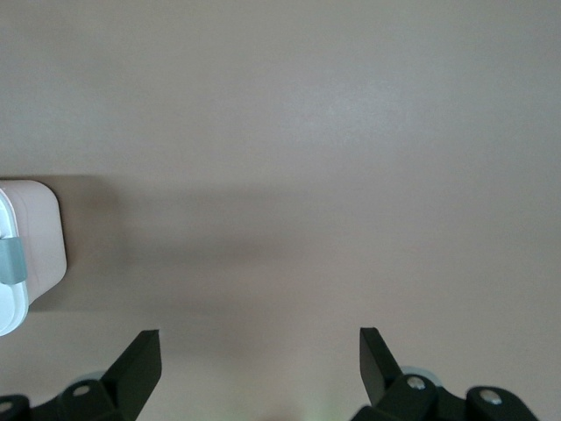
For this image, determine the depth of the spot at pixel (x=177, y=327). Measure in centimeters. Roughly is fine.
About 64 cm.
For this image, determine the depth of the spot at pixel (x=464, y=233). Measure in centimeters. Roughly is fine.
About 59 cm.
For this image, determine the depth of the spot at pixel (x=351, y=26). Measure in centimeters. Roughly is fine.
About 53 cm.
For this image, determine the depth of the spot at pixel (x=148, y=169). Measure in centimeters. Roughly is fine.
About 59 cm.
For this image, determine the depth of the spot at pixel (x=409, y=69). Measure in centimeters. Roughly is fine.
About 54 cm.
For this image, determine the depth of the spot at pixel (x=174, y=204). Measure in centimeters. Roughly is fine.
About 60 cm.
What's the distance to the spot at pixel (x=33, y=21) from the camera position in centimeters? Roughly is fine.
It's about 55 cm away.
